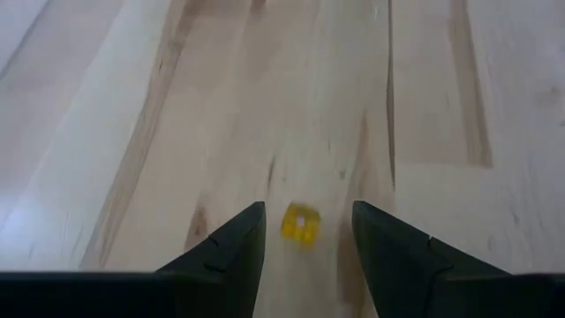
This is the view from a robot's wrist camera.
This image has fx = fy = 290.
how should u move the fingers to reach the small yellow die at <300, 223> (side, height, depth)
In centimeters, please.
Left by 0.4 cm; down by 1.1 cm; forward by 0.9 cm.
